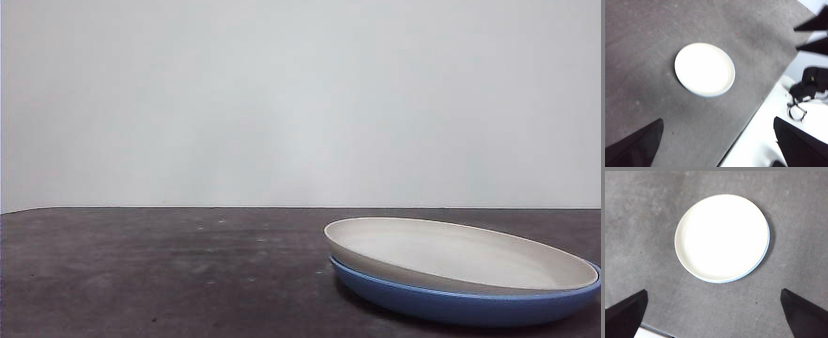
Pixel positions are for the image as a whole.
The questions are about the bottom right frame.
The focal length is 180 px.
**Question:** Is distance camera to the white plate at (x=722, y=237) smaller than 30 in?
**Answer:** yes

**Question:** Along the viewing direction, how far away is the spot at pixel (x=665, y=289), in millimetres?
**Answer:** 409 mm

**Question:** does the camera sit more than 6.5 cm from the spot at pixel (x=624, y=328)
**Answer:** yes

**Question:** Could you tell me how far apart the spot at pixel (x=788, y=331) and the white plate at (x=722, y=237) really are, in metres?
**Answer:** 0.224 m

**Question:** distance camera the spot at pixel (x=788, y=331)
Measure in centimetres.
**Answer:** 31.5 cm

